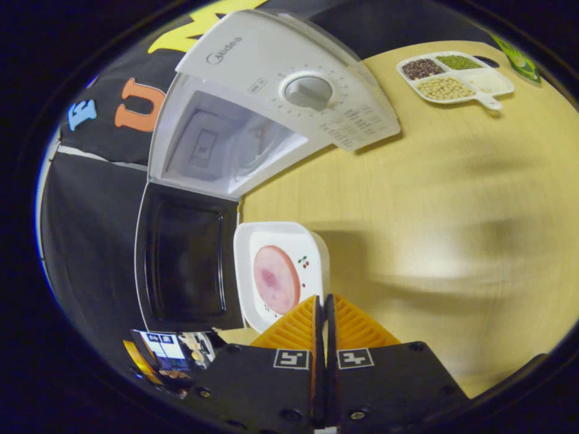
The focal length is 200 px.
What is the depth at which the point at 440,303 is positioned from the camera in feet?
0.42

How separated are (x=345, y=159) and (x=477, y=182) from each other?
18.3 centimetres

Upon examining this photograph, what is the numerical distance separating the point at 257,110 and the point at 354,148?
5.12 inches

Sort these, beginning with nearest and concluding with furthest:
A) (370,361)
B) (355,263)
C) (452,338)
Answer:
(370,361) → (452,338) → (355,263)

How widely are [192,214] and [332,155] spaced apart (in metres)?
0.34

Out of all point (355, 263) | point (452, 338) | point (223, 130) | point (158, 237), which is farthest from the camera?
point (223, 130)

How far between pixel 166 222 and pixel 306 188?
0.32 m

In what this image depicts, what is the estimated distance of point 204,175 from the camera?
432 mm

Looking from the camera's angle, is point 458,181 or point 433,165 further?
point 433,165

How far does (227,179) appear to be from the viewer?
46.4 cm

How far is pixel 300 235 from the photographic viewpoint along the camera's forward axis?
0.18 metres

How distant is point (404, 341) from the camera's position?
14.4 centimetres

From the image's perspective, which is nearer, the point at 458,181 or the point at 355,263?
the point at 458,181

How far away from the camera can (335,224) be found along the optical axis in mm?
254

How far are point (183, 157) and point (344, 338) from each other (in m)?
0.49

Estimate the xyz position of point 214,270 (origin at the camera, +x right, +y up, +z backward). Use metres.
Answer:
(-0.176, -0.137, -0.403)

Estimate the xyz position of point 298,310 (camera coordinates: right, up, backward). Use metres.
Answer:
(0.004, -0.072, -0.117)

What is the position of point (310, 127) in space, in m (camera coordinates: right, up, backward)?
(0.019, 0.109, -0.185)

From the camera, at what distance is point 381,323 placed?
17.3 cm

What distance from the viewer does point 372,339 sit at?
7.4 centimetres

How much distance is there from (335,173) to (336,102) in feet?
0.44

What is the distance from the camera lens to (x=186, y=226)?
39.7cm

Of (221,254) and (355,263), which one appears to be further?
(221,254)
